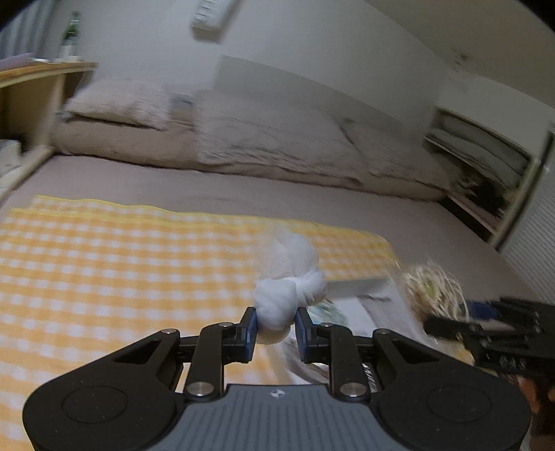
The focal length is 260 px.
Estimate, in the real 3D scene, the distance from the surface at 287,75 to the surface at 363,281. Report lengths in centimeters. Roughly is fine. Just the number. 105
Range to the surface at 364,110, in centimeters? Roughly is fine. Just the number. 126
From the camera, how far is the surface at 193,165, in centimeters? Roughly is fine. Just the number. 77
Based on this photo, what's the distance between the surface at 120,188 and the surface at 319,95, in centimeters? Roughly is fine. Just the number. 106
